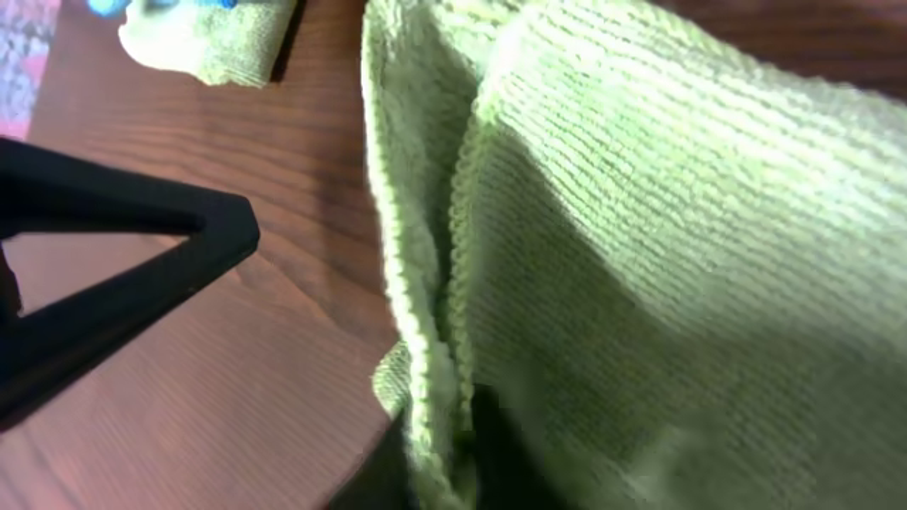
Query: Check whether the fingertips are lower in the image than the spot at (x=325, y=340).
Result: Yes.
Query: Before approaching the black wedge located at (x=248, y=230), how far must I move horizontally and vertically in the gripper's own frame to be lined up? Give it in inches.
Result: The in-plane displacement from the gripper axis to the black wedge located at (x=248, y=230) amounts to 2.3 in left and 0.8 in up.
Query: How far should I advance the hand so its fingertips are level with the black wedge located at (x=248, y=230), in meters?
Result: Depth-wise, along the approach, the black wedge located at (x=248, y=230) lies in front of the fingers by 0.052 m.
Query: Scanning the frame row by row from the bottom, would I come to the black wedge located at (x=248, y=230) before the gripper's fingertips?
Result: No.
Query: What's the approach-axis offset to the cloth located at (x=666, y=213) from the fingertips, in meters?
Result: The approach-axis offset between the TCP and the cloth located at (x=666, y=213) is 0.037 m.
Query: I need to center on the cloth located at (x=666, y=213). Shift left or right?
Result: To center on the cloth located at (x=666, y=213), the arm must translate right.
